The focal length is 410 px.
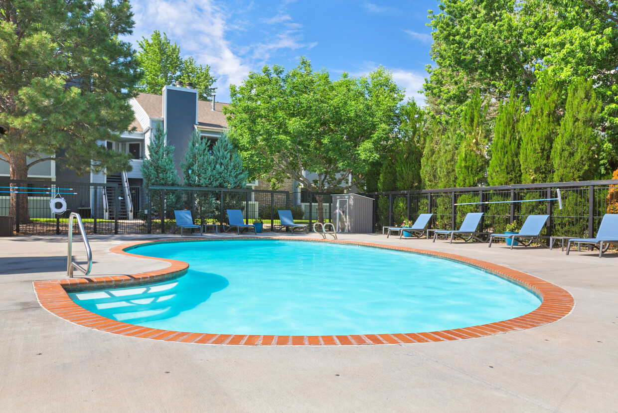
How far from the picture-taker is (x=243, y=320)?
546 centimetres

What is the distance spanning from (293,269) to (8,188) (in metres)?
14.3

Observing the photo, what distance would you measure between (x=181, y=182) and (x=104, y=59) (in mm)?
8470

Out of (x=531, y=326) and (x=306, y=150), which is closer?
(x=531, y=326)

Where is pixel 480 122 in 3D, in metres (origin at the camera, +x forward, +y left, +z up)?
(16.02, -6.64, 3.26)

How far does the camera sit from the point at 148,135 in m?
24.5

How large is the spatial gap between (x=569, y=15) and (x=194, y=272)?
1521 centimetres

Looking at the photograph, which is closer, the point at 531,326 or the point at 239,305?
the point at 531,326

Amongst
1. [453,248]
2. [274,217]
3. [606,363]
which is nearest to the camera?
[606,363]

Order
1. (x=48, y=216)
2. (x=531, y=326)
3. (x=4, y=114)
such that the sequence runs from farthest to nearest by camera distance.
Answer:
(x=48, y=216)
(x=4, y=114)
(x=531, y=326)

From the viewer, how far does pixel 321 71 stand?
22219 millimetres

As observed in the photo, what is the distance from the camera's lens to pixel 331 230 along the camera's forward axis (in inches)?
752

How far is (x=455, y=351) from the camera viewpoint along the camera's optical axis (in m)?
3.05

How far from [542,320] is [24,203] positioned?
1778 cm

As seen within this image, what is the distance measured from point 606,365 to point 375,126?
17.1 meters

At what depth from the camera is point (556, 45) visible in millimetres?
14586

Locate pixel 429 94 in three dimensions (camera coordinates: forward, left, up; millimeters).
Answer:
(23016, -6714, 6229)

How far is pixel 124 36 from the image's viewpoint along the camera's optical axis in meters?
17.4

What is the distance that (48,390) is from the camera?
229 cm

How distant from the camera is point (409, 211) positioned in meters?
17.5

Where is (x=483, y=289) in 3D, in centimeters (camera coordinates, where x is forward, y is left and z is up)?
(690, -290, -138)

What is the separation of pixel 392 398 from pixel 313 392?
1.45ft

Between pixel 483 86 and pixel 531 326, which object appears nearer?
pixel 531 326
